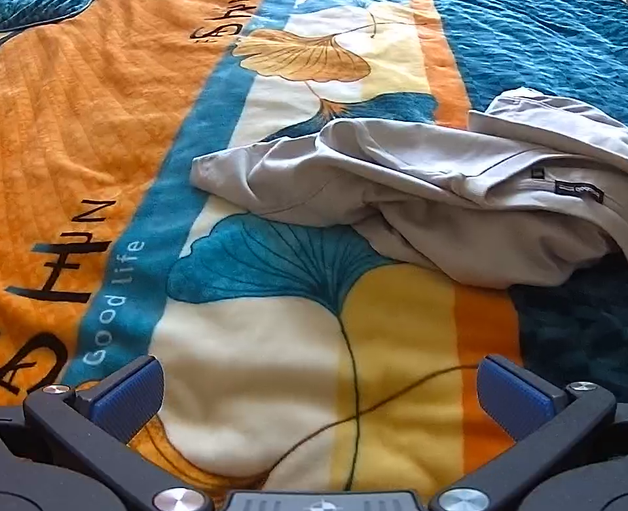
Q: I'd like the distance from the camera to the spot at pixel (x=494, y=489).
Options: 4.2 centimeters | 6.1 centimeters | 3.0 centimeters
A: 6.1 centimeters
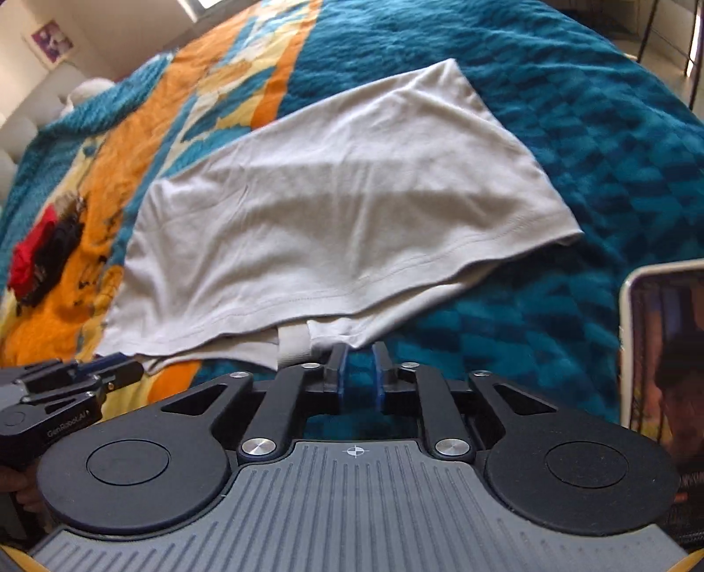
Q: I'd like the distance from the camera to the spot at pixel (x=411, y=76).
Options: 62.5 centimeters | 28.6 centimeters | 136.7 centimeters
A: 28.6 centimeters
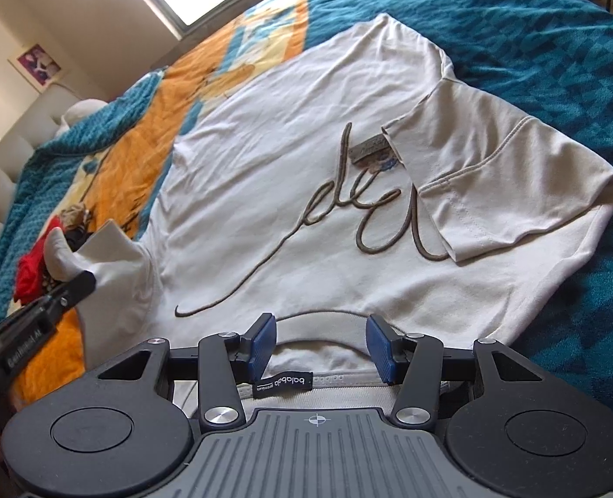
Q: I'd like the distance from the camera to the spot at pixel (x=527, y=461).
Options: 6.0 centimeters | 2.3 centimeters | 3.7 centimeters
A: 3.7 centimeters
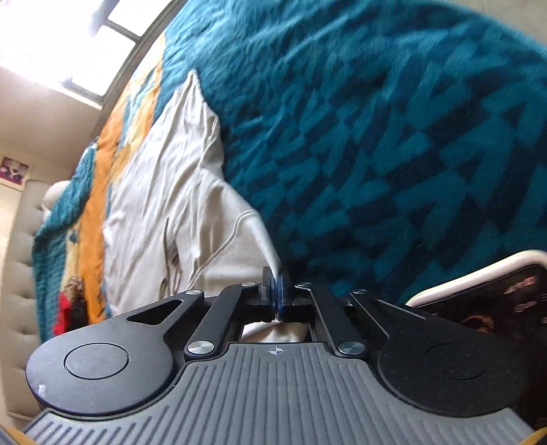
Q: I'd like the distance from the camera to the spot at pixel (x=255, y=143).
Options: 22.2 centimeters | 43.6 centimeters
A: 22.2 centimeters
